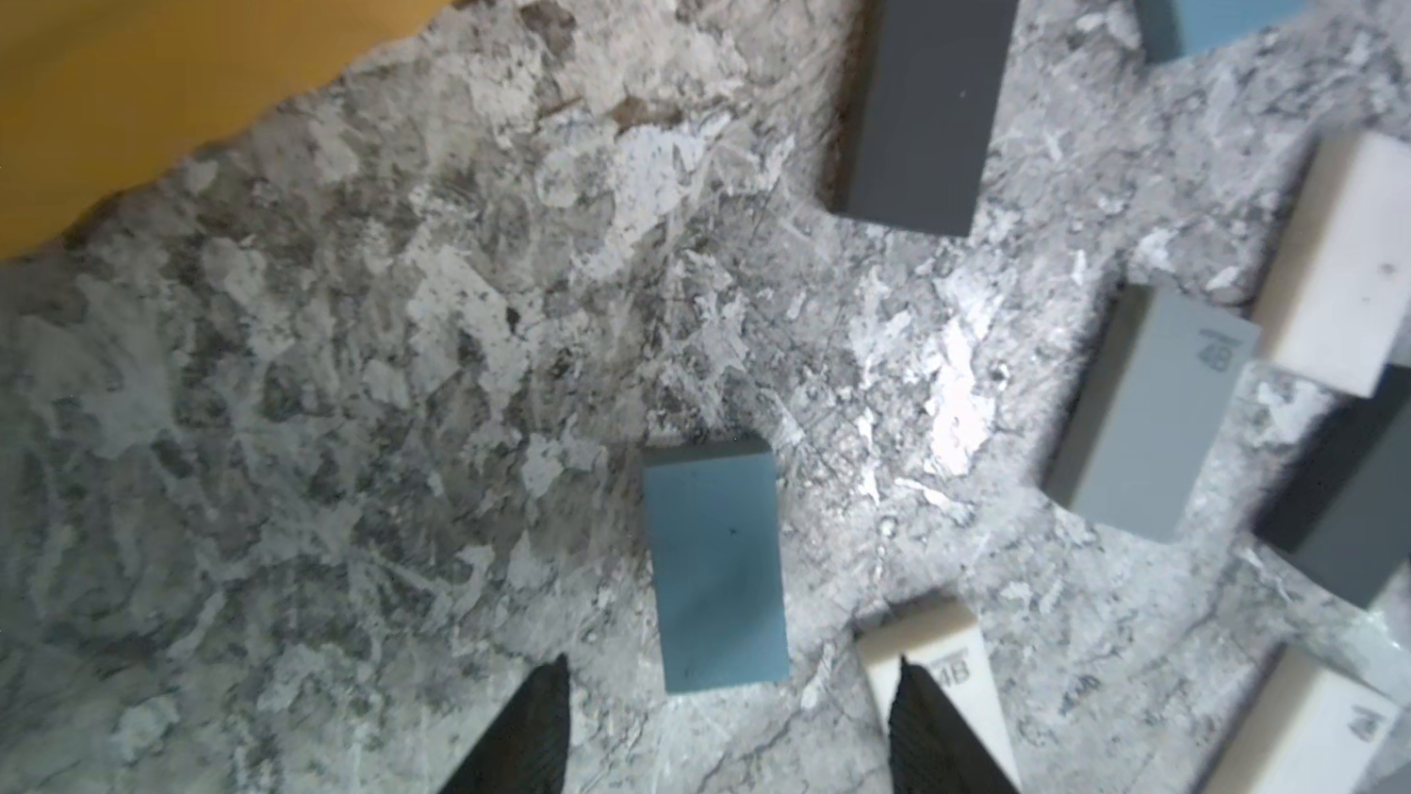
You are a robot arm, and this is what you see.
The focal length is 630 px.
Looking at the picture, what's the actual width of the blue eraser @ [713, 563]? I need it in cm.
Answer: 2.4
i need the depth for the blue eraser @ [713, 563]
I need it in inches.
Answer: 4.6
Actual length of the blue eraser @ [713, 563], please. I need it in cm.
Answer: 4.6
